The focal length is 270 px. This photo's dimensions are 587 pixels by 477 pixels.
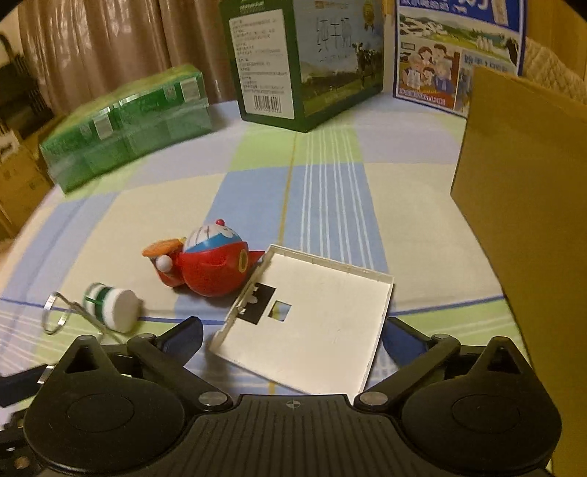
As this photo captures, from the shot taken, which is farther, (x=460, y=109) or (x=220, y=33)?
(x=220, y=33)

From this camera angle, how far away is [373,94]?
0.43 m

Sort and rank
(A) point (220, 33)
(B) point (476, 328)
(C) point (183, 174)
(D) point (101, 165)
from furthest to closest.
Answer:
(A) point (220, 33) > (D) point (101, 165) > (C) point (183, 174) > (B) point (476, 328)

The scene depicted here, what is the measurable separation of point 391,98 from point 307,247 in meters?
0.39

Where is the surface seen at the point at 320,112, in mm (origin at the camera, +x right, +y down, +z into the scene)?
(36, -191, 333)

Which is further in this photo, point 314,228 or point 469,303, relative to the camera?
point 314,228

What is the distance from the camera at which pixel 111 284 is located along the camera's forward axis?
0.19 metres

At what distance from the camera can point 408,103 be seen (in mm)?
406

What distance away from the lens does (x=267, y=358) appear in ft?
0.49

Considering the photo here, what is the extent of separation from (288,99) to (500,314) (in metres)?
0.32

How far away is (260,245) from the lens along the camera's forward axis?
0.21 m

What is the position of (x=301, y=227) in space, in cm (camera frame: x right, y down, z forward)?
(0.6, -2.2, 21.6)

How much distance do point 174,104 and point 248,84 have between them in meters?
0.11

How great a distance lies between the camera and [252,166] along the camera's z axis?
0.934 ft

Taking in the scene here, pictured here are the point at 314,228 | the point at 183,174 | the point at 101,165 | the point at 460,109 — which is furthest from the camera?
the point at 460,109

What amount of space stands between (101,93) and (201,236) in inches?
61.26

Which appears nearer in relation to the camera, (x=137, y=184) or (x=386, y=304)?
(x=386, y=304)

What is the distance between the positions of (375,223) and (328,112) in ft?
0.73

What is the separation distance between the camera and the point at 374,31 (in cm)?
33.8

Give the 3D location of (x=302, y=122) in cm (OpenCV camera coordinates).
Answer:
(1.1, -16.7, 32.1)

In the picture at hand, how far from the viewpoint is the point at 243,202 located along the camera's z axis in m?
0.24

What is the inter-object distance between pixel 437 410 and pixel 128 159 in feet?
1.41

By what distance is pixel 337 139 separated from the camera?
0.31m
